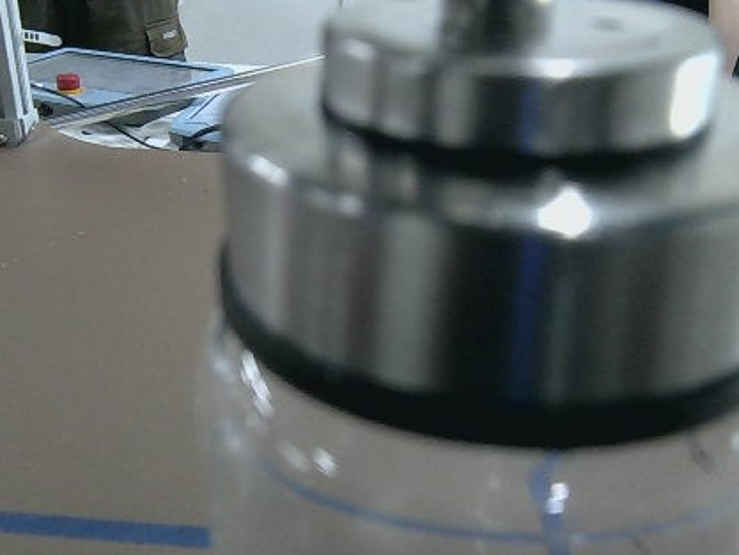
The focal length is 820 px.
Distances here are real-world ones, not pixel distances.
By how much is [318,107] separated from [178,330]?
5.33 inches

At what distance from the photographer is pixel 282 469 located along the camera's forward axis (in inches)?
11.91

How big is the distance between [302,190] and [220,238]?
0.20m

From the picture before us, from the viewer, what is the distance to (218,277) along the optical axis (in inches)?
18.13

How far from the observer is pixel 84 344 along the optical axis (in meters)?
0.41

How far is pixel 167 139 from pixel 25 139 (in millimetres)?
312

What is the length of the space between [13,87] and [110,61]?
1.926 feet

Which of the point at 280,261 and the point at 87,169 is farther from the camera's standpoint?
the point at 87,169

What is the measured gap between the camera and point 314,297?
1.063ft

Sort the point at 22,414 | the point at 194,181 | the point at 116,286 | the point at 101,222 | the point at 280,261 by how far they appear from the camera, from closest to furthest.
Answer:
the point at 280,261
the point at 22,414
the point at 116,286
the point at 101,222
the point at 194,181

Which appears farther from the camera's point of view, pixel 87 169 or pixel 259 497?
pixel 87 169

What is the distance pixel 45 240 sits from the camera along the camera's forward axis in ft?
1.67

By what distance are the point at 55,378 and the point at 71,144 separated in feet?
1.03

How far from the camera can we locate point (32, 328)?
0.42 metres

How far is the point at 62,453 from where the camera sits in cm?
33.9

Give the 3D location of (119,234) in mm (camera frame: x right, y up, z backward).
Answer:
(-159, 27, -521)

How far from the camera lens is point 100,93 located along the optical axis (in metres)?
1.02

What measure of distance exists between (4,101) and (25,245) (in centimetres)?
17.1

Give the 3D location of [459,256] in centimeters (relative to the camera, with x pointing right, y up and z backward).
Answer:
(3.3, 0.8, -29.7)

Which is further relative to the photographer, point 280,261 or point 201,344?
point 201,344

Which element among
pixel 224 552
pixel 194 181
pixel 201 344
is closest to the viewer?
pixel 224 552

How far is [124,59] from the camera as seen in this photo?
1180 mm

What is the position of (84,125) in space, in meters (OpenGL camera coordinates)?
(-0.327, 0.175, -0.940)
